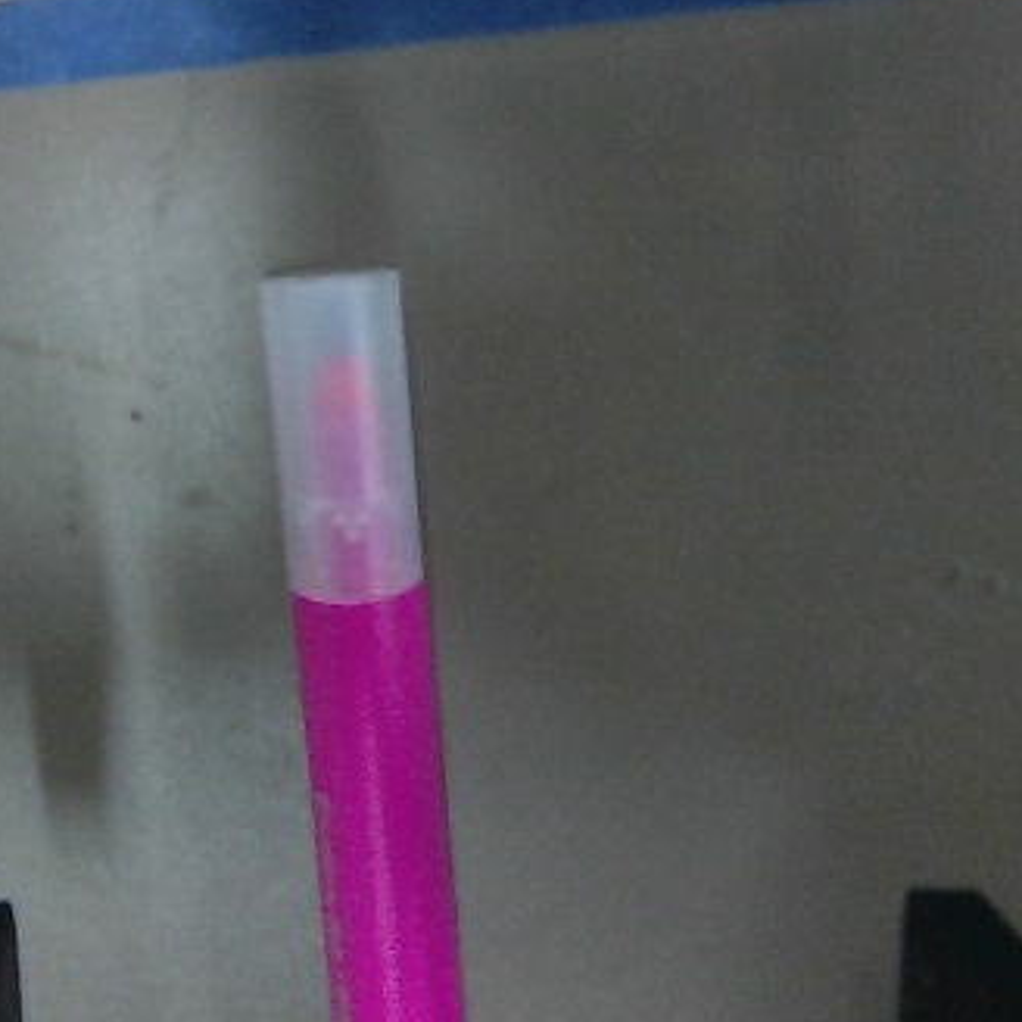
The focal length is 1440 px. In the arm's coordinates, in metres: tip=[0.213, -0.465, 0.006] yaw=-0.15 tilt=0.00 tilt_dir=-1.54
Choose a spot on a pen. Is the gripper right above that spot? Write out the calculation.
Pen: pixel (381, 811)
Going straight down, the gripper lands at: (443, 878)
Offset right in the image ≈ -0.007 m
Offset up in the image ≈ 0.009 m
Image right, in the arm's axes = (cos(yaw), sin(yaw)) = (cos(-0.15), sin(-0.15)) = (0.989, -0.149)
Image up, in the arm's axes = (-sin(yaw), cos(yaw)) = (0.149, 0.989)
Move = offset right × image right + offset up × image up = -0.007 × (0.989, -0.149) + 0.009 × (0.149, 0.989) = (-0.006, 0.010) m
New position = tip + move = (0.213, -0.465) + (-0.006, 0.010) = (0.207, -0.455) m
Distance to move = √((-0.006)² + 0.010²) = 0.012 m
Lined up (within 0.02 m)? 0.012 < 0.02, so yes
